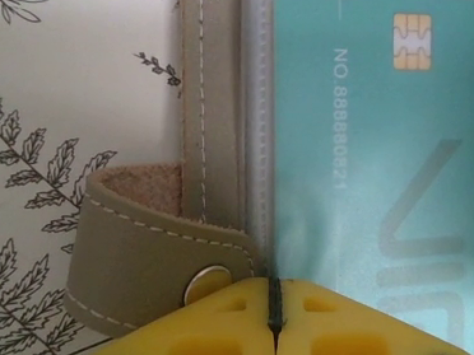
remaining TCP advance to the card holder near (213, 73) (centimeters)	2.1
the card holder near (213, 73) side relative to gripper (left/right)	left
